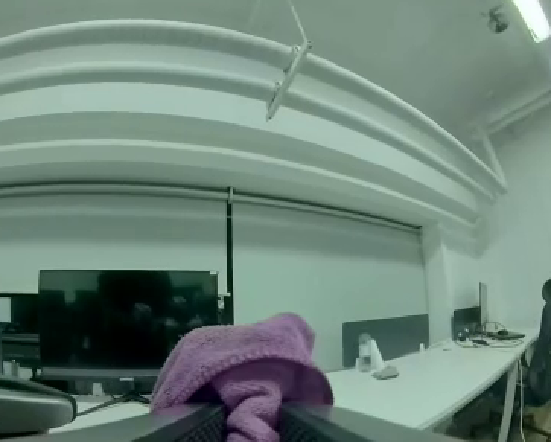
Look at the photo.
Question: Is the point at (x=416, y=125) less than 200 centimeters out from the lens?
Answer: yes

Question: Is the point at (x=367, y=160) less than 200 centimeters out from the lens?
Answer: yes

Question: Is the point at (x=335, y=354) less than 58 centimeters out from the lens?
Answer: no

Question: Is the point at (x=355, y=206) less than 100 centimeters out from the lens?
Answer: no

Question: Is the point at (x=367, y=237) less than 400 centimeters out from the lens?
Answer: yes

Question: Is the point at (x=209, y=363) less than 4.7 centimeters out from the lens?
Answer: no

